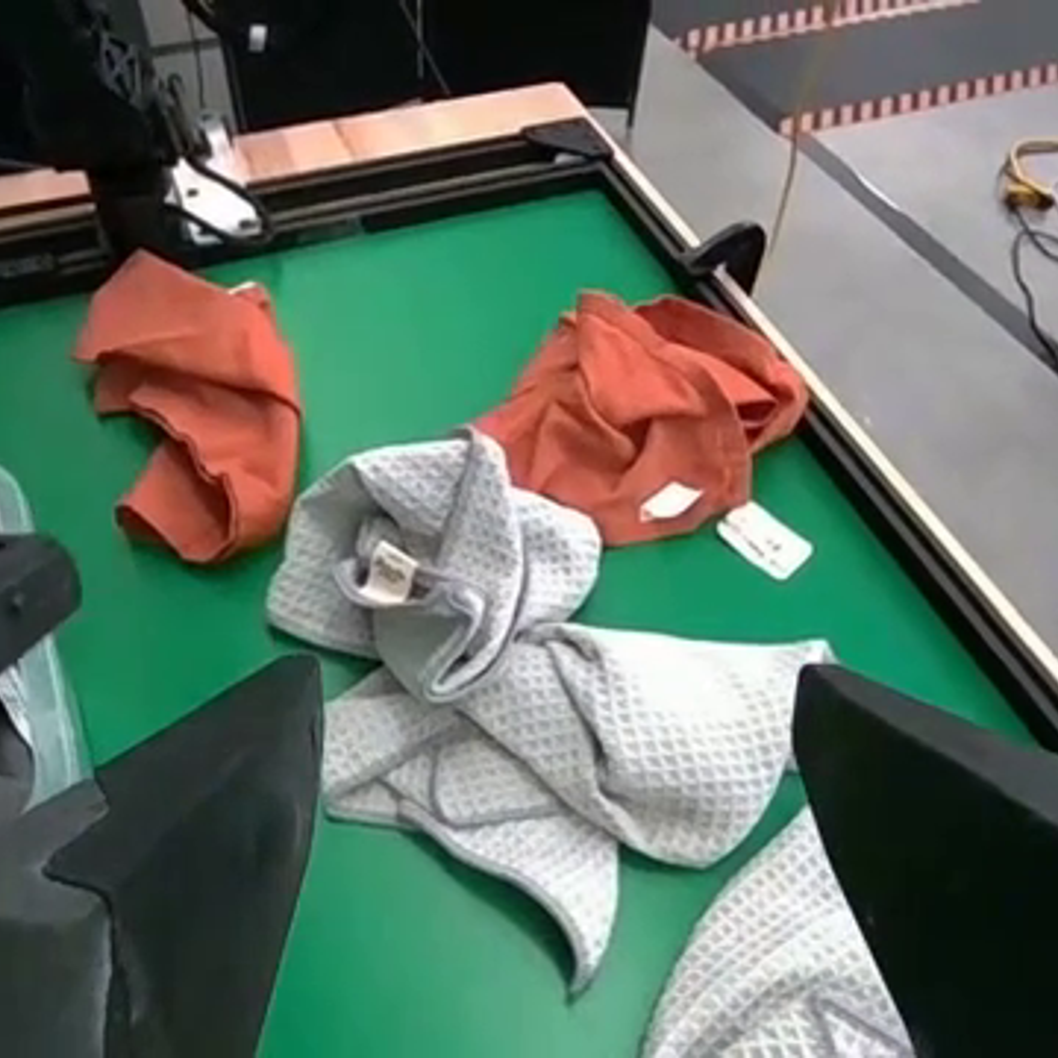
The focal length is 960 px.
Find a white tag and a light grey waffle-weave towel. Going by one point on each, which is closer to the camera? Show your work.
White tag: at (762, 539), depth: about 56.7 cm
Light grey waffle-weave towel: at (539, 736), depth: about 45.0 cm
Depths: 45.0 < 56.7
Closer to the camera: light grey waffle-weave towel
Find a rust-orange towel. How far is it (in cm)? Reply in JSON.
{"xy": [180, 339], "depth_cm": 60.0}
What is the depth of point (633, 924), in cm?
42.6
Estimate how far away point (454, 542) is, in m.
0.470
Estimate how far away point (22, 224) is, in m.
0.748
